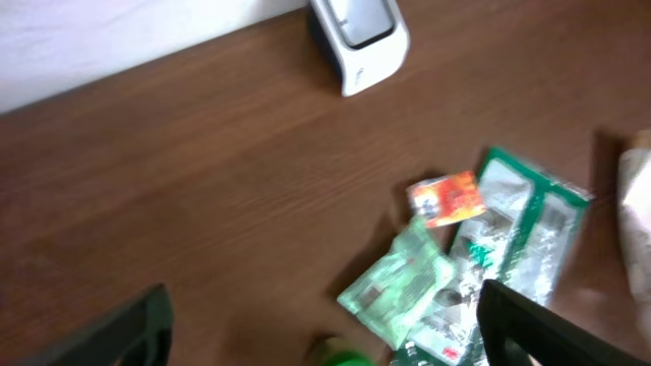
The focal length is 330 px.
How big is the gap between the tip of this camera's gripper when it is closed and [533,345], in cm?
5.2

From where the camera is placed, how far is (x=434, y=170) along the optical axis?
0.418 meters

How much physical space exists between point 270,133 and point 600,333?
471 millimetres

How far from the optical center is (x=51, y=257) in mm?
342

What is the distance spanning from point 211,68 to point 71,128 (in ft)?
0.564

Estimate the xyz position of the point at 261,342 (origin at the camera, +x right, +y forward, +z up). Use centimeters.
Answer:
(-6.9, 35.0, -16.8)

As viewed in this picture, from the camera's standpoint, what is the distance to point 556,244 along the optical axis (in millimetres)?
399

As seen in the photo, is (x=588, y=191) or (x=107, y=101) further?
(x=588, y=191)

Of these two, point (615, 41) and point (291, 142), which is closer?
point (291, 142)

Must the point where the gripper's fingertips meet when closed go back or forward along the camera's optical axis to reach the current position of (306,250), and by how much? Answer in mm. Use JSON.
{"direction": "forward", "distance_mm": 282}

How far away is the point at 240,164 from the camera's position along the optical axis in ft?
1.275

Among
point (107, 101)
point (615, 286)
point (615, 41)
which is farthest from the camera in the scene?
point (615, 41)

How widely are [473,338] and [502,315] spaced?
0.333m

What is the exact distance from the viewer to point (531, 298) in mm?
383

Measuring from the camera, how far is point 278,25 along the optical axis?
43.5 centimetres

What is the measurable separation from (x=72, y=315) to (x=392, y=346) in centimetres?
33.1

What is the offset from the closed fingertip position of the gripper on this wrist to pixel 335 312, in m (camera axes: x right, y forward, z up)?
(0.010, 0.271, -0.108)

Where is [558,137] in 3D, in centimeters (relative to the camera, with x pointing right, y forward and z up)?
(32.1, 45.2, 6.5)

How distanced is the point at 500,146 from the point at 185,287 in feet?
1.390

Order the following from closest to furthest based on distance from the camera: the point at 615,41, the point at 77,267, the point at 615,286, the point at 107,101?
the point at 77,267 → the point at 107,101 → the point at 615,286 → the point at 615,41

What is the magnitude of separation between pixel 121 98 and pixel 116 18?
0.302 feet

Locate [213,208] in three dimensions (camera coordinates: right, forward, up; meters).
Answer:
(-0.129, 0.374, -0.028)

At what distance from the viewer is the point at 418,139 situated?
42.4 cm

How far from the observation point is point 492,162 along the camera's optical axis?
42.0 centimetres

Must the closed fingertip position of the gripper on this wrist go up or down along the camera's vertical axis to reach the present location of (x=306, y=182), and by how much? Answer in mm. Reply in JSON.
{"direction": "up", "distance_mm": 36}

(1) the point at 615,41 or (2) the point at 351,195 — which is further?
(1) the point at 615,41

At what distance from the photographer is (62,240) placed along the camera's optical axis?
0.347 metres
